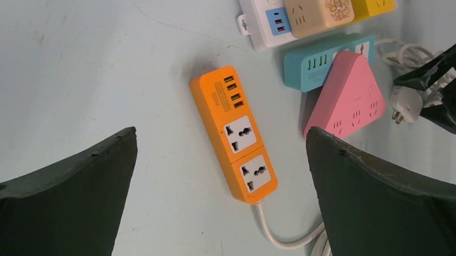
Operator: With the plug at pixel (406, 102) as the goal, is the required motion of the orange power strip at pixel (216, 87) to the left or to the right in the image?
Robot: right
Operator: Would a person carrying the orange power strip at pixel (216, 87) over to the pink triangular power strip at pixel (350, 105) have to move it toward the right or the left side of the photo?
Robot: right
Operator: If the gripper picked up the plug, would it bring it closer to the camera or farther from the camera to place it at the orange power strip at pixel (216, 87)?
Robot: closer
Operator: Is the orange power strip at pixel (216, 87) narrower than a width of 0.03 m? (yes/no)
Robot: No.
